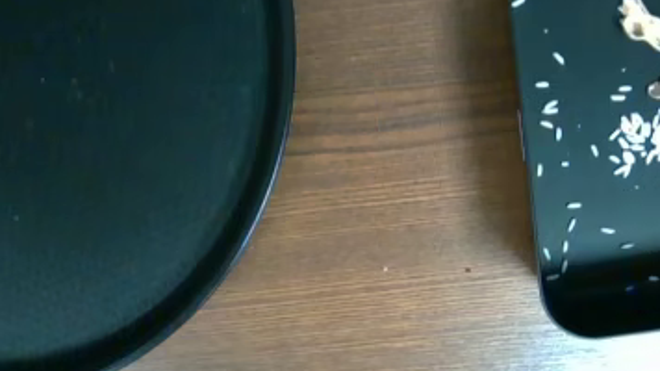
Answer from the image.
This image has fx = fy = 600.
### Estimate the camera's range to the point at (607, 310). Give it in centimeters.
Its depth is about 28.6 cm.

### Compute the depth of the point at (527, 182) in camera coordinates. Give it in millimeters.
I'd estimate 295 mm.

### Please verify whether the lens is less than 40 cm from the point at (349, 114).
yes

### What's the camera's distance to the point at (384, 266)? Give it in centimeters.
Close to 31.0 cm.

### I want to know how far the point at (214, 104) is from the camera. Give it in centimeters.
Maybe 30.5 cm.

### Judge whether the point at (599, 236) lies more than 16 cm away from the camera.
yes

